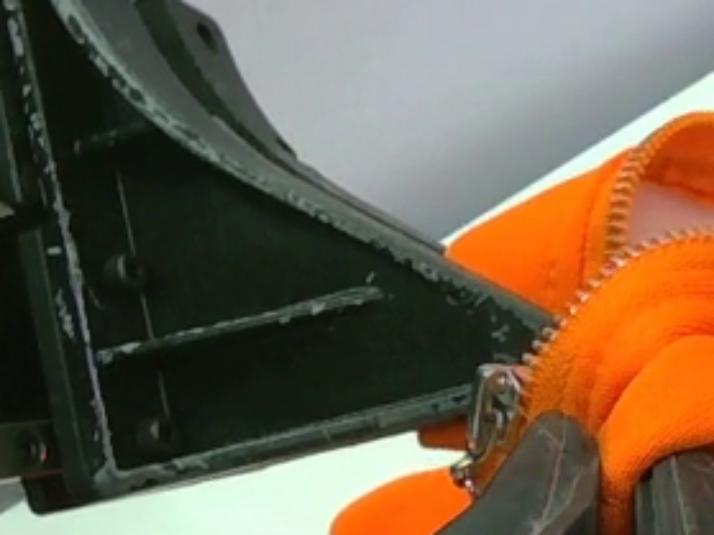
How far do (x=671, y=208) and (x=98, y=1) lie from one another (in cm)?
11.1

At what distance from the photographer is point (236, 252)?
0.206 metres

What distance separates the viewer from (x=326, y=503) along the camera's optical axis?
1.876 ft

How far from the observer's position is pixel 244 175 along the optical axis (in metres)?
0.200

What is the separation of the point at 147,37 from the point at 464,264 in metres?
0.075

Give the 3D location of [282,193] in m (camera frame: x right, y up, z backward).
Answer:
(-0.011, 0.013, -0.200)

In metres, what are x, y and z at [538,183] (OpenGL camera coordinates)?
(0.139, 0.065, -0.839)

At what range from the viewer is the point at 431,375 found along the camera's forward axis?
0.634 ft

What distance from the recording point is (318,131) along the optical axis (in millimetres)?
754

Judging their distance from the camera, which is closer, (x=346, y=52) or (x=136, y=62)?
(x=136, y=62)

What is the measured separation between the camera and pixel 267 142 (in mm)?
226

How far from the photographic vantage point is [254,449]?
0.659 ft

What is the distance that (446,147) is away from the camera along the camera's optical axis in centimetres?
79.8

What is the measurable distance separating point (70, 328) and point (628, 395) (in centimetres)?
10.7

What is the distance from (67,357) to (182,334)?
0.019 metres

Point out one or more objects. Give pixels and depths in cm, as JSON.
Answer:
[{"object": "slider", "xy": [492, 408], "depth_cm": 15.8}]
